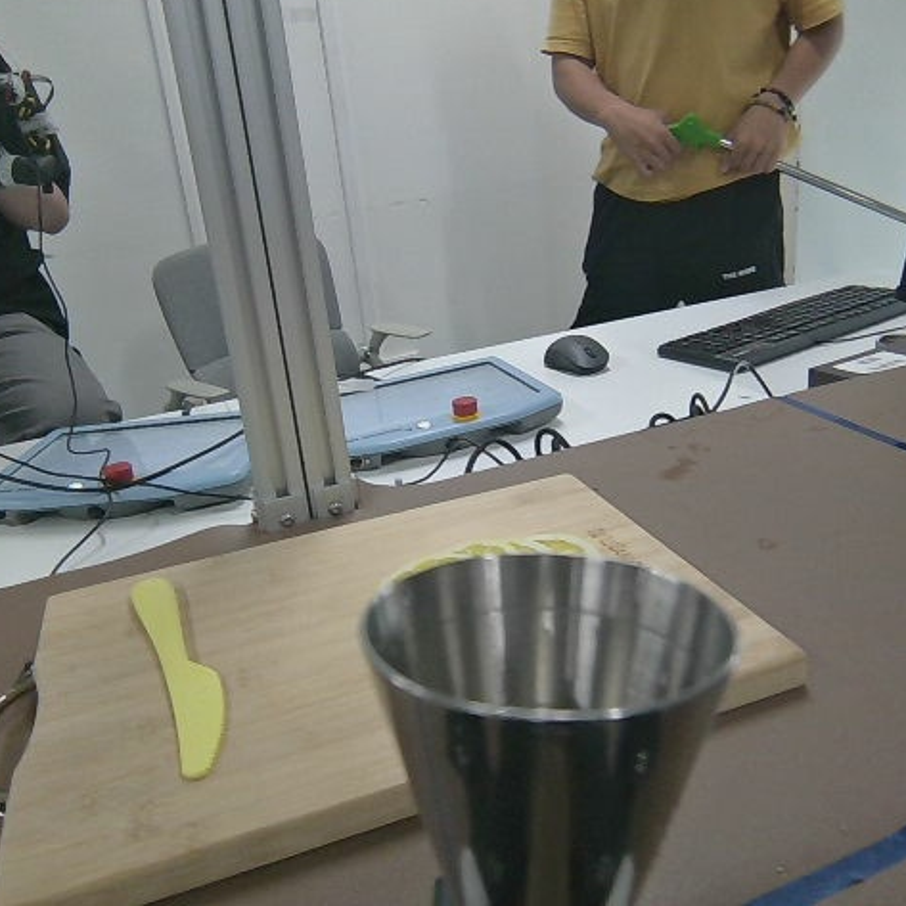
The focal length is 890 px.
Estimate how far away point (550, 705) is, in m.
0.145
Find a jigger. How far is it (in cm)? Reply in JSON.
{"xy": [552, 684], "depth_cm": 14.4}
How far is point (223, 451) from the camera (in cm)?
97.8
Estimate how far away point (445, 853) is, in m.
0.116
